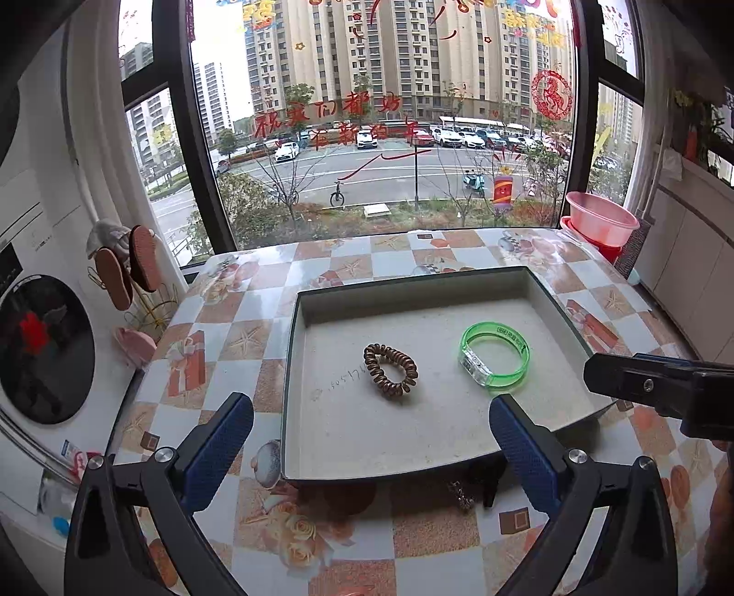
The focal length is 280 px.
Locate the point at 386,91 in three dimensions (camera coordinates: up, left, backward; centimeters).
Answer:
(83.5, -6.0, -82.3)

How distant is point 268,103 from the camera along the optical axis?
31.68 inches

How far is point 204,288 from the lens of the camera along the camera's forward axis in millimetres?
406

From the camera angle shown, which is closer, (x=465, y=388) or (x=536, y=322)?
(x=465, y=388)

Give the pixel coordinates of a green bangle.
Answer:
(494, 358)

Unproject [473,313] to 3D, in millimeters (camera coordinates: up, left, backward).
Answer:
(0, -120, -316)

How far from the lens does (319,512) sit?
176mm

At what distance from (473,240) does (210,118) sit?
1.103m

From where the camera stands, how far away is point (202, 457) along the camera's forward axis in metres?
0.066

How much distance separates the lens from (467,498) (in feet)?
0.565

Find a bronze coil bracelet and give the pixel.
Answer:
(391, 370)

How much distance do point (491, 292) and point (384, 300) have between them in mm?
135

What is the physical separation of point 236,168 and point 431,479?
4.033ft

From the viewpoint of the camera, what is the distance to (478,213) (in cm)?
120.9

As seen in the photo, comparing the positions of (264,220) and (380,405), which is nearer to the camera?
(380,405)

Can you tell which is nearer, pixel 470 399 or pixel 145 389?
pixel 470 399

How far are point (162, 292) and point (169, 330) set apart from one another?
973 millimetres

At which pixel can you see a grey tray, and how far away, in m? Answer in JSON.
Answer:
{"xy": [413, 440], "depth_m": 0.214}

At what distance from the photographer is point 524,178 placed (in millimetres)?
1074

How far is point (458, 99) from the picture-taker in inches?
33.21
